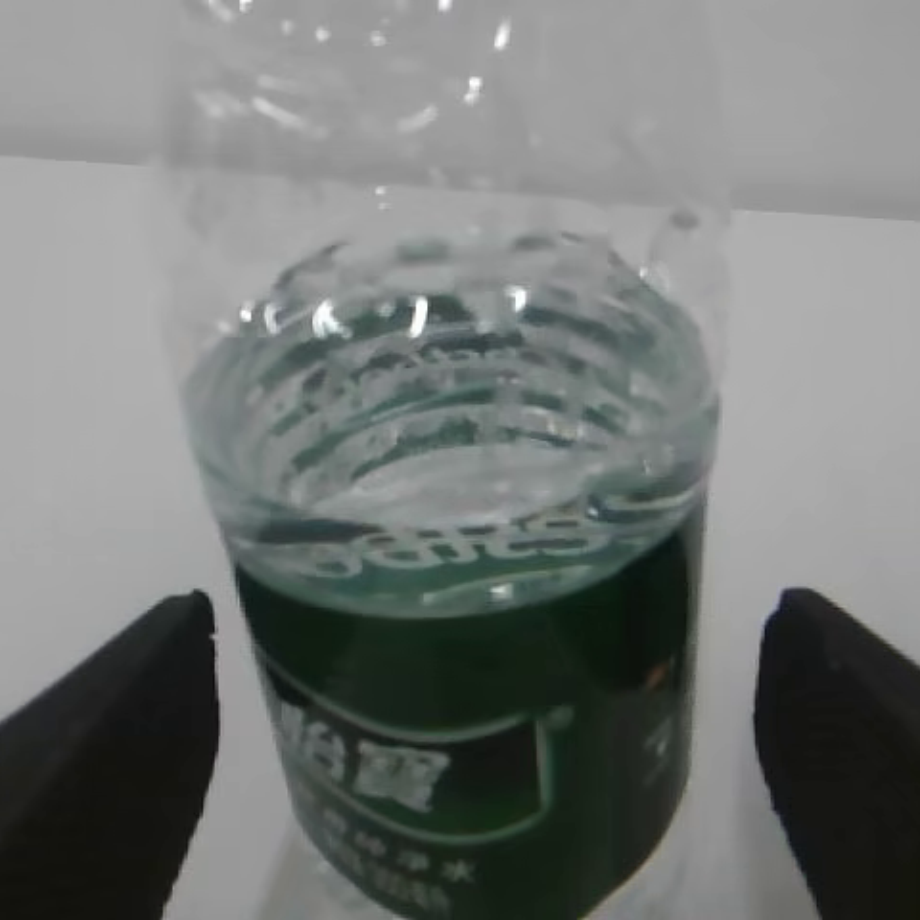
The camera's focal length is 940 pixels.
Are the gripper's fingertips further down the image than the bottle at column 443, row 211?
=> Yes.
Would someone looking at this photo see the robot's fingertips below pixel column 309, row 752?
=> No.
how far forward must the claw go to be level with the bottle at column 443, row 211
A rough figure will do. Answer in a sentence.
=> The fingertips would come level with the bottle after a forward move of 27 cm.
